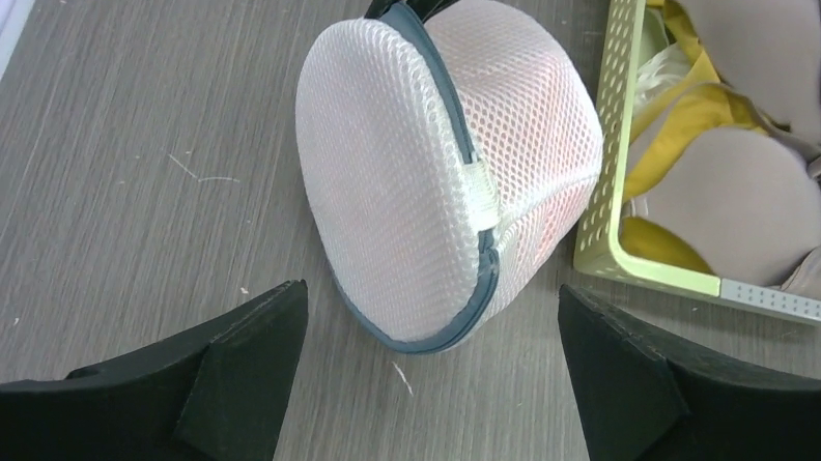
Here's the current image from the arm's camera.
Operator: Distance from the end of the fingers to the yellow cloth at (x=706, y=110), please. Use millimetres. A rough figure will do.
Robot: about 279 mm
Operator: Relative to the hand, does the basket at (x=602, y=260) fall on the left or right?
Robot: right
Operator: With 30 mm more along my pointing direction, would I still be short of the basket? Reply YES or NO.
Robot: YES
